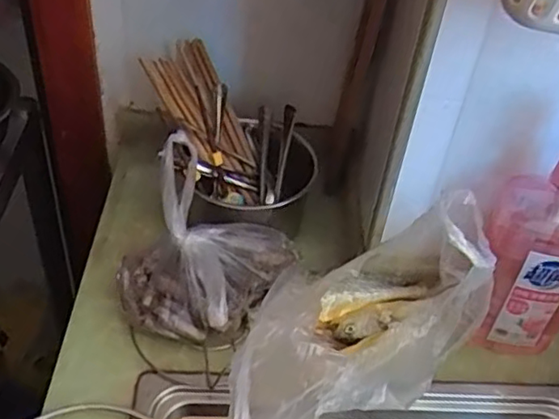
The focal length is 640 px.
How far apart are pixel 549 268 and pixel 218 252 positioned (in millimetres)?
298

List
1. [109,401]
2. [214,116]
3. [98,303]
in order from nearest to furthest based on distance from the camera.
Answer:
1. [109,401]
2. [98,303]
3. [214,116]

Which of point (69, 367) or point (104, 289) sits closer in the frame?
point (69, 367)

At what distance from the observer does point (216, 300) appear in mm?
506

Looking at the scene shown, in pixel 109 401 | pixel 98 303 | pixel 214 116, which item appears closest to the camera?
pixel 109 401

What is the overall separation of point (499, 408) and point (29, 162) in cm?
75.1

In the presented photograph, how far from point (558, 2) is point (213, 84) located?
1.453 feet

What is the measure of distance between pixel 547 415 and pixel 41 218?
0.80 m

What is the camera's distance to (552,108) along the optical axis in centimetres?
52.4

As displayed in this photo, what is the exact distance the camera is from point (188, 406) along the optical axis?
0.57 metres

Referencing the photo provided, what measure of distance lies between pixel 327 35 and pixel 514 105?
0.31m

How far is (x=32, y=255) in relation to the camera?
1093mm

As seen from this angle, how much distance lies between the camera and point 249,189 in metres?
0.71

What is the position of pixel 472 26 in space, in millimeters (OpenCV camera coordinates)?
(136, -129, 442)

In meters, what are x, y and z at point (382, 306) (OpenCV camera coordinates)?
(0.105, 0.099, 0.644)

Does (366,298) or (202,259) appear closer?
(202,259)

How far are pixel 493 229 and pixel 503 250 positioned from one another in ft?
0.07

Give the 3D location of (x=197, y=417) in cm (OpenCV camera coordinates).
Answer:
(-7.2, 18.3, 56.3)

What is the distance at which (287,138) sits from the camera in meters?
0.74

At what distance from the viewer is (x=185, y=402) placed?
57.3 cm

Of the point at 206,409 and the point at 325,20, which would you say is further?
the point at 325,20

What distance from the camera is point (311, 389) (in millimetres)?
445

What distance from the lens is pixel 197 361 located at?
606mm
